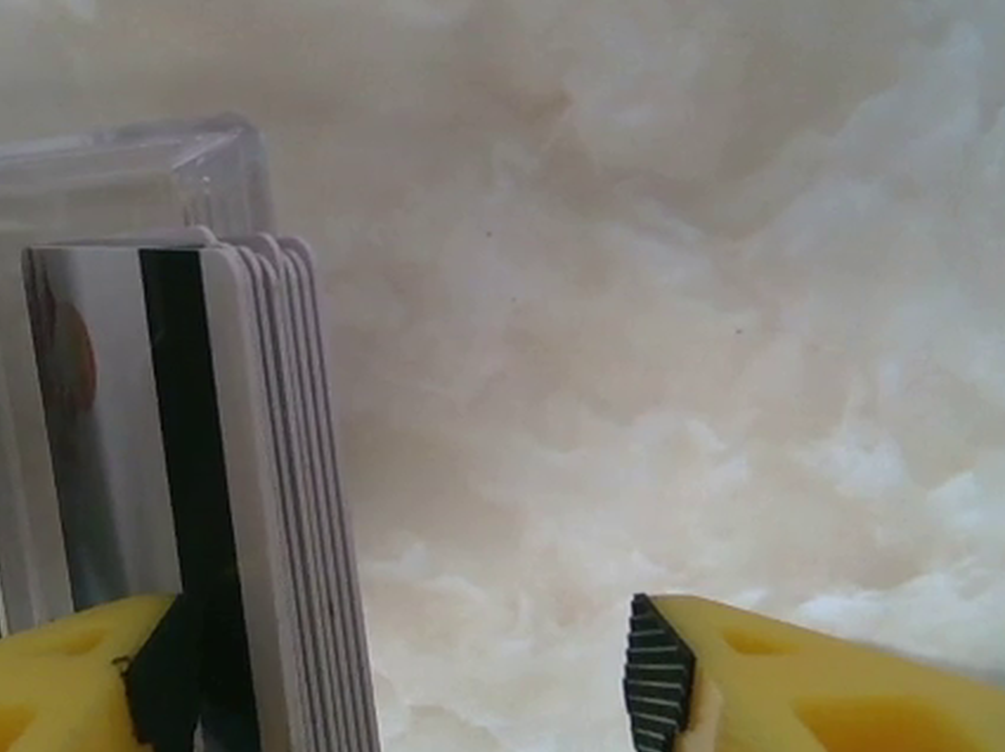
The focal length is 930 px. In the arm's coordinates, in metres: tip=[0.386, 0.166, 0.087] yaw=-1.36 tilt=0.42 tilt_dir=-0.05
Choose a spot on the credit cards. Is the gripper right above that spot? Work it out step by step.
Credit cards: at (258, 493)
Where the gripper would land: (365, 462)
Error right in the image: about -0.016 m
Error up in the image: about 0.017 m (measured parallel to the ground, though from here the point appears below the landing spot)
Image right, in the arm's axes = (cos(yaw), sin(yaw)) = (cos(-1.36), sin(-1.36)) = (0.209, -0.978)
Image up, in the arm's axes = (-sin(yaw), cos(yaw)) = (0.978, 0.209)
Move = error right * image right + error up * image up = -0.016 * (0.209, -0.978) + 0.017 * (0.978, 0.209) = (0.013, 0.019) m
New position = tip + move = (0.386, 0.166) + (0.013, 0.019) = (0.399, 0.185) m
Length of the move = sqrt(0.013^2 + 0.019^2) = 0.023 m
Lined up (within 0.02 m)? 0.023 >= 0.02, so no
